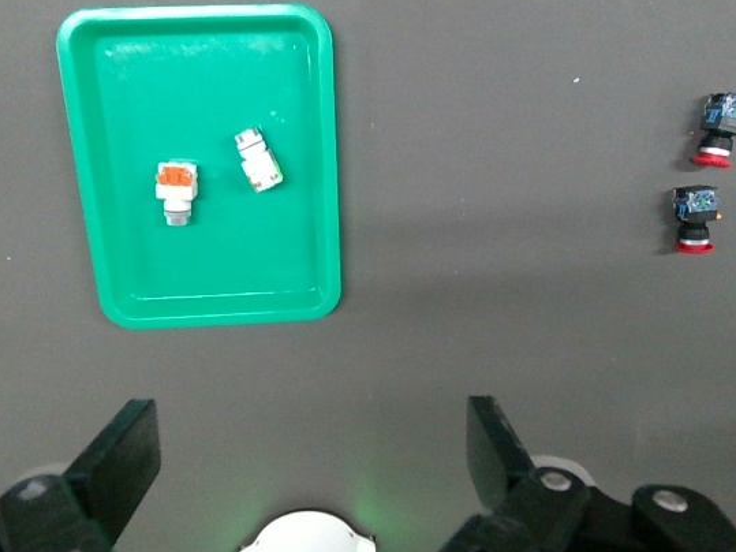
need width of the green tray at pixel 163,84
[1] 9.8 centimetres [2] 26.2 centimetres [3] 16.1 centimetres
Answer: 2
